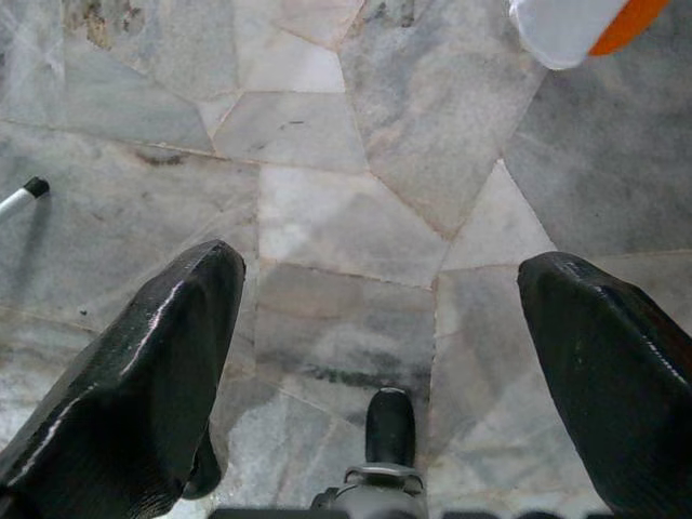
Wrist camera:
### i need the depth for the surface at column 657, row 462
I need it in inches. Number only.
2.5

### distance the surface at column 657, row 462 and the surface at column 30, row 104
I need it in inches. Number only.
38.4

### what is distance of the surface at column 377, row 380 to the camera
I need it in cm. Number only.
65.2

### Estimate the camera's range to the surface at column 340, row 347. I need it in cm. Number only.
66.3

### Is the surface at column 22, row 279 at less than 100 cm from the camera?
Yep

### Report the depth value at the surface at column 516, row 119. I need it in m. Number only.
0.676

